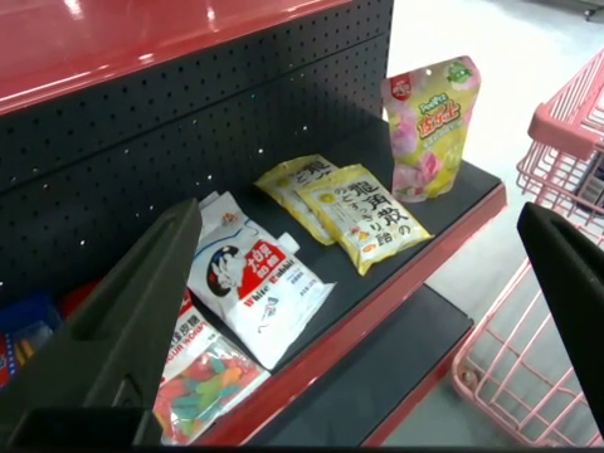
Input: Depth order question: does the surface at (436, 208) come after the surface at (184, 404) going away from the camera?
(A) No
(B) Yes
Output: B
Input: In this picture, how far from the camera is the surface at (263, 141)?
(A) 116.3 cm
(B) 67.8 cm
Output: B
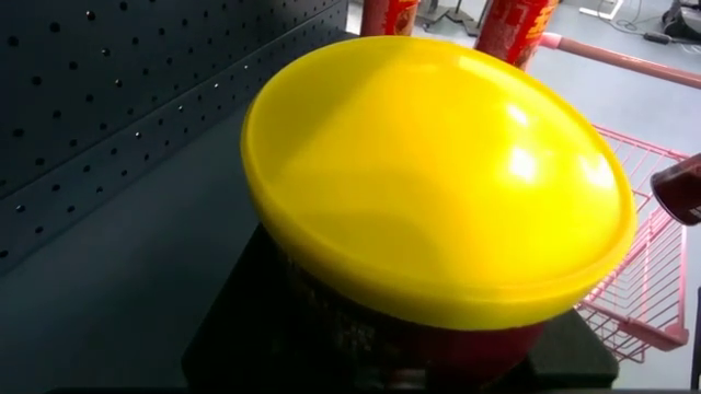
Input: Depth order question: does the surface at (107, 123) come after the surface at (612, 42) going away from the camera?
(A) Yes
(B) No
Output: B
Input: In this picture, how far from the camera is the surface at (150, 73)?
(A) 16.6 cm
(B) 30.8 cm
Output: B
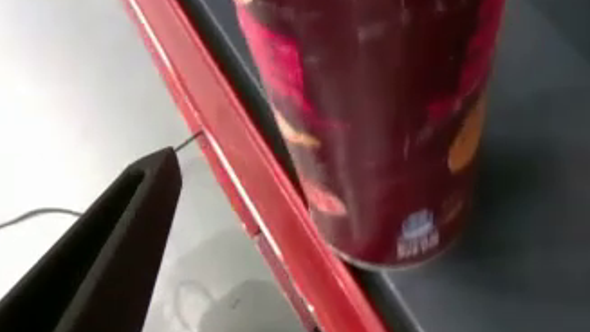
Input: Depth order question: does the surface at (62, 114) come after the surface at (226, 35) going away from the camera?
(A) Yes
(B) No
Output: A
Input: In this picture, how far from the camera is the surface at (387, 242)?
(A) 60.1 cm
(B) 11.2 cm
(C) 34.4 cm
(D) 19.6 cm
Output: D
